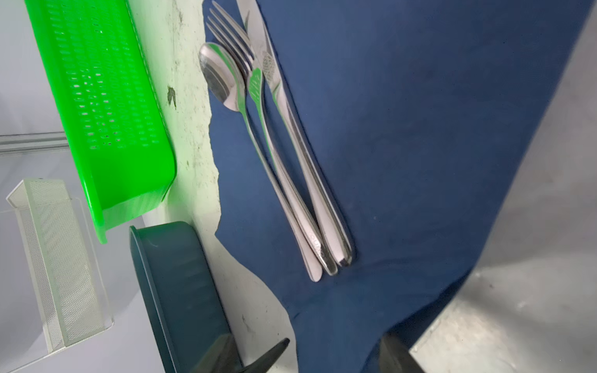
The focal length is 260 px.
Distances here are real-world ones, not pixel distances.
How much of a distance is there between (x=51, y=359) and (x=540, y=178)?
869 mm

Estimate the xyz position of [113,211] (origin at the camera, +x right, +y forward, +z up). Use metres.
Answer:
(-0.220, 0.316, -0.028)

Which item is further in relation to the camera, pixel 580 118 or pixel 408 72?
pixel 408 72

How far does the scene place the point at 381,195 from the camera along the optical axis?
0.355 ft

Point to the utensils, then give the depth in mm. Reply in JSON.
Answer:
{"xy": [315, 239], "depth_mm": 144}

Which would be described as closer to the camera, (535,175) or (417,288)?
(535,175)

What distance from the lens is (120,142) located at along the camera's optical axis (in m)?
0.297

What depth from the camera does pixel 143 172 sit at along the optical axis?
313 millimetres

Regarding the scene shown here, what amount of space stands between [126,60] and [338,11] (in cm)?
32.9

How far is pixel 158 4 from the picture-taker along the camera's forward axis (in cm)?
27.7

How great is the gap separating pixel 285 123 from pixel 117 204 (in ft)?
0.857

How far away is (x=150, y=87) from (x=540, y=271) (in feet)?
1.317

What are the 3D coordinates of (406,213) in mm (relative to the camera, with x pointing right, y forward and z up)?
(42, 100, -10)

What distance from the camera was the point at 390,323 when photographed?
0.108m

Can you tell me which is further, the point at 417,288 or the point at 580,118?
the point at 417,288

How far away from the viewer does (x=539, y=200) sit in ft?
0.237

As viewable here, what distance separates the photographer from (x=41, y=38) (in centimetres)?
26.7

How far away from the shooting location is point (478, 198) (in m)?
0.080
